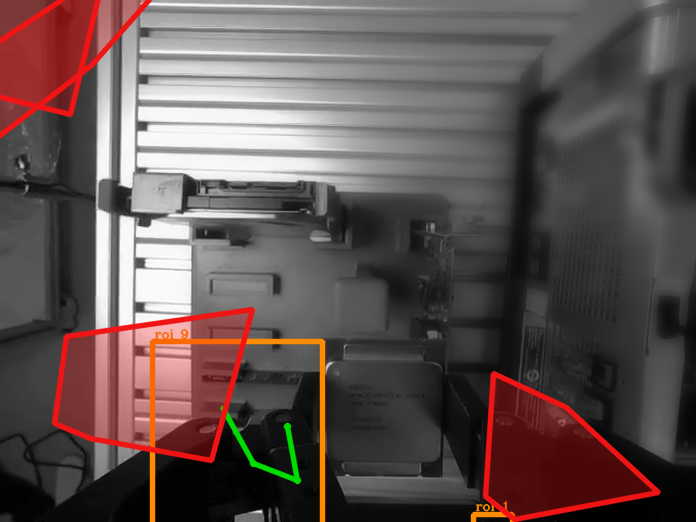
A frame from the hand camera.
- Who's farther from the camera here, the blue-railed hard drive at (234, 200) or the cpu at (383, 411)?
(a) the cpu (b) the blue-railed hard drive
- b
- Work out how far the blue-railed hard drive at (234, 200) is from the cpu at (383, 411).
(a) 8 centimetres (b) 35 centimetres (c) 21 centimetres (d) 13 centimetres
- d
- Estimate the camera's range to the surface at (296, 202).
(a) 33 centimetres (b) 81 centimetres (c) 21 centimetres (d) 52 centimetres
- c
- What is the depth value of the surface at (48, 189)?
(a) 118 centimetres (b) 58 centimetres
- b
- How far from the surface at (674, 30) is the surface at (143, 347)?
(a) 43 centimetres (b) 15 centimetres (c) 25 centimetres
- a
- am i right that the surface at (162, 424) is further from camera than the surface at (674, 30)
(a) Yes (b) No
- a
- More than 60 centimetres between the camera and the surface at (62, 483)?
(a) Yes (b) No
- a
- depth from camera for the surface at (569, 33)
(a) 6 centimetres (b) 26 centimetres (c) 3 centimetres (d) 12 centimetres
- b
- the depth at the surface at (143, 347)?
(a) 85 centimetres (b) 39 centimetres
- b
